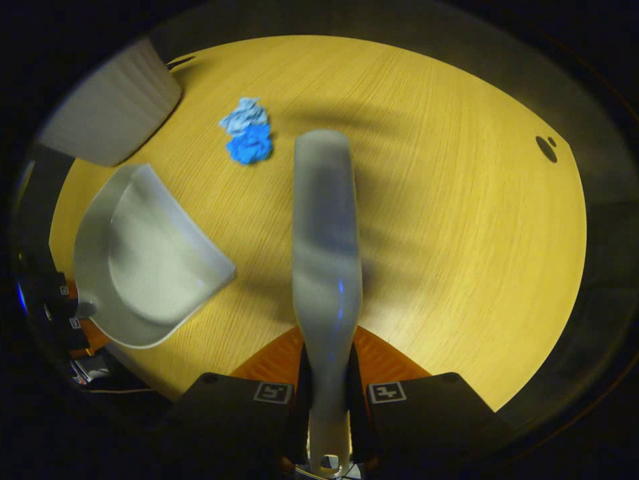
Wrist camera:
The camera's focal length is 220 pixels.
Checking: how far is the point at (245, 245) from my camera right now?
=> ~16.7 centimetres
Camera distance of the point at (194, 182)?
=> ~17.2 centimetres
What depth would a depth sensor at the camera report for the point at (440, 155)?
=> ~15.6 centimetres
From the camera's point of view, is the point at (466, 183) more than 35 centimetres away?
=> nope
